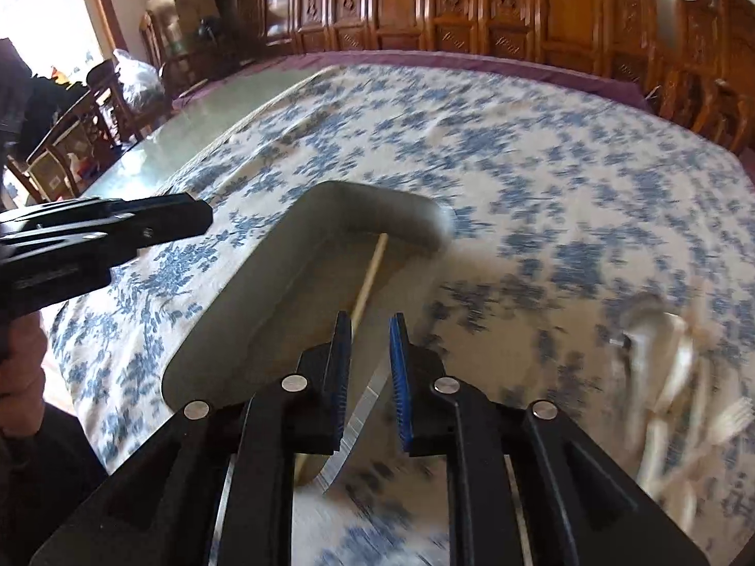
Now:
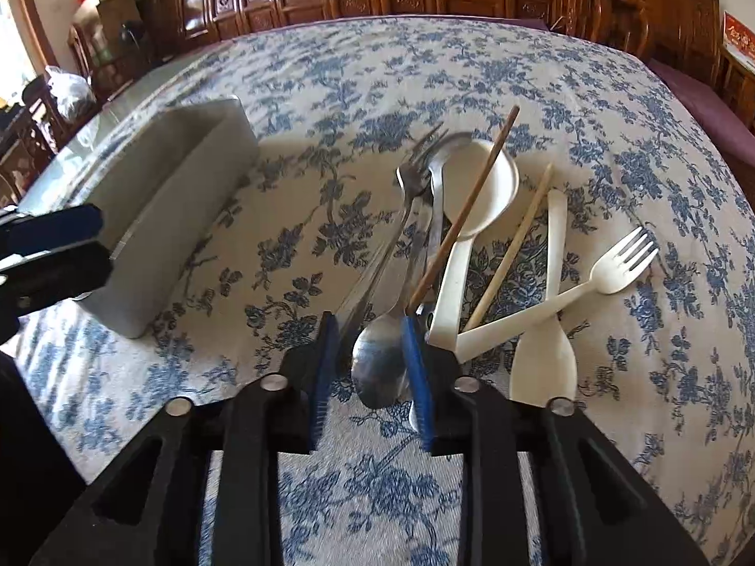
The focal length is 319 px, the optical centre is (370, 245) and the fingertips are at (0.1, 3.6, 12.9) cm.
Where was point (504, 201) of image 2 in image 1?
[682, 379]
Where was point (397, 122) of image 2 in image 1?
[587, 256]
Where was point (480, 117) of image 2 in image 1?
[649, 259]
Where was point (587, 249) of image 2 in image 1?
[712, 411]
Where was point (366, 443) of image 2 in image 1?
out of view
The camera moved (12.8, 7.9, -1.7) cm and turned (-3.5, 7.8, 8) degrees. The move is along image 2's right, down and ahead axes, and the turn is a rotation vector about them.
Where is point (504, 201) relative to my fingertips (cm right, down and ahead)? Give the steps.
In image 1: (682, 379)
Lens distortion: too large to triangulate
Depth ≈ 17.0 cm
Right of the camera ≈ 7.7 cm
Down from the camera ≈ -2.5 cm
Offset = (right, down, depth) − fingertips = (7.7, -2.5, 17.0) − (0.1, 3.6, 12.9) = (7.6, -6.1, 4.1) cm
Would closing now pinch that exact spot? no
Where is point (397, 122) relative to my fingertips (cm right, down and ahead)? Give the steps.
In image 1: (587, 256)
Lens distortion: too large to triangulate
Depth ≈ 26.5 cm
Right of the camera ≈ 2.4 cm
Down from the camera ≈ -10.7 cm
Offset = (right, down, depth) − fingertips = (2.4, -10.7, 26.5) − (0.1, 3.6, 12.9) = (2.3, -14.3, 13.6) cm
Would closing now pinch that exact spot? no
